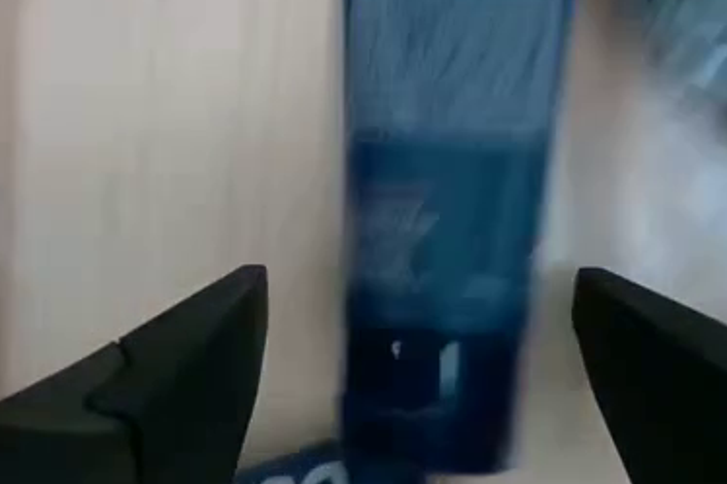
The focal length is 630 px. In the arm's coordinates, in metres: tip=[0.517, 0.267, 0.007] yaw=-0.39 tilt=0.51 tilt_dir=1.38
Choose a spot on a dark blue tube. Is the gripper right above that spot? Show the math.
Dark blue tube: pixel (457, 181)
Going straight down, the gripper lands at: (423, 291)
Error right in the image ≈ 0.006 m
Error up in the image ≈ 0.018 m
Image right, in the arm's axes = (cos(yaw), sin(yaw)) = (cos(-0.39), sin(-0.39)) = (0.925, -0.380)
Image up, in the arm's axes = (-sin(yaw), cos(yaw)) = (0.380, 0.925)
Move = error right × image right + error up × image up = 0.006 × (0.925, -0.380) + 0.018 × (0.380, 0.925) = (0.012, 0.014) m
Target = tip + move = (0.517, 0.267) + (0.012, 0.014) = (0.529, 0.281) m
Distance to move = √(0.012² + 0.014²) = 0.018 m
Lined up (within 0.02 m)? 0.018 < 0.02, so yes
